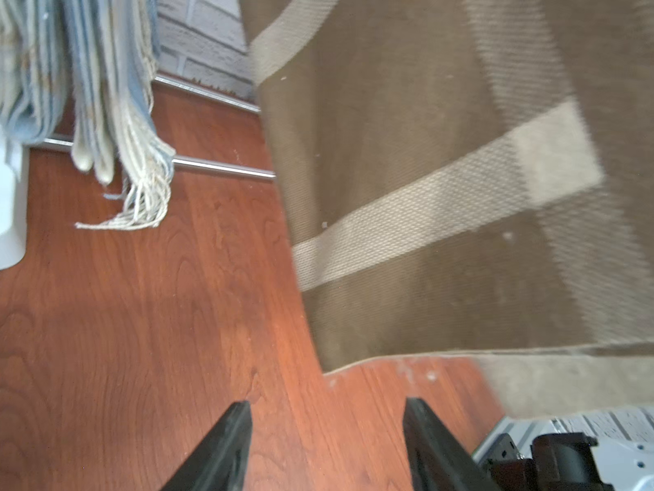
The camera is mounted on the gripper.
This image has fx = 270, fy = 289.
Prompt: Work out how far the spot at pixel (x=149, y=439) is from the camera's viewpoint.
Response: ~22.7cm.

Prompt: Work out how far the spot at pixel (x=647, y=69) is from the camera's viewpoint.
Response: ~6.5cm.

Prompt: Work out how far the spot at pixel (x=352, y=119) is from the camera's viewpoint.
Response: ~12.2cm.

